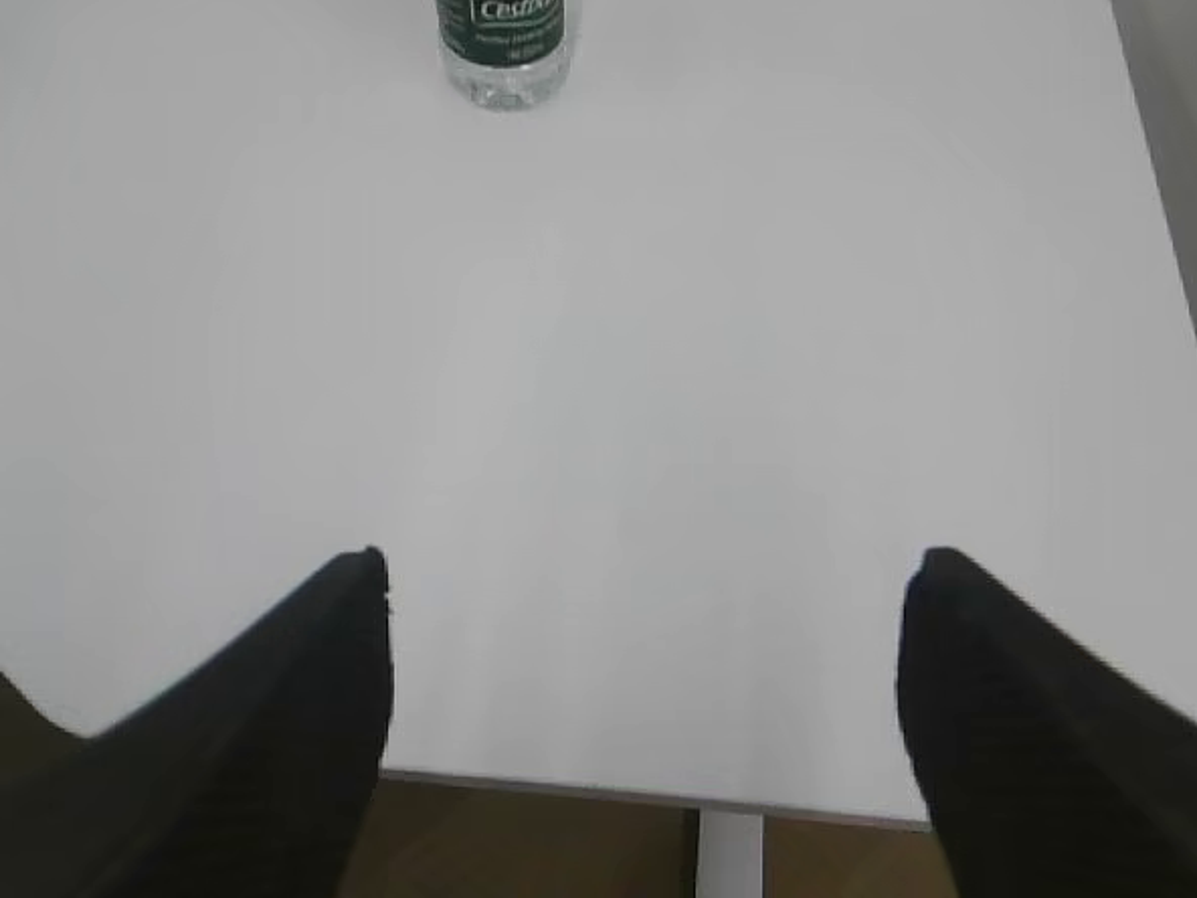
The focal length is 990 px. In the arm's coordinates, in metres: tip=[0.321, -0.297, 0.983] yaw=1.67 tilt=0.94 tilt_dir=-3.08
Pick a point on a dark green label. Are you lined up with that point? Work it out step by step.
Dark green label: pixel (500, 7)
Where the gripper would land if lowered vertically: (595, 799)
Gap right in the image ~ -0.045 m
Gap up in the image ~ 0.303 m
Image right, in the arm's axes = (cos(yaw), sin(yaw)) = (cos(1.67), sin(1.67)) = (-0.099, 0.995)
Image up, in the arm's axes = (-sin(yaw), cos(yaw)) = (-0.995, -0.099)
Move = gap right * image right + gap up * image up = -0.045 * (-0.099, 0.995) + 0.303 * (-0.995, -0.099) = (-0.297, -0.075) m
New position = tip + move = (0.321, -0.297) + (-0.297, -0.075) = (0.024, -0.372) m
Length of the move = sqrt((-0.297)**2 + (-0.075)**2) = 0.306 m
Lined up (within 0.02 m)? 0.306 >= 0.02, so no
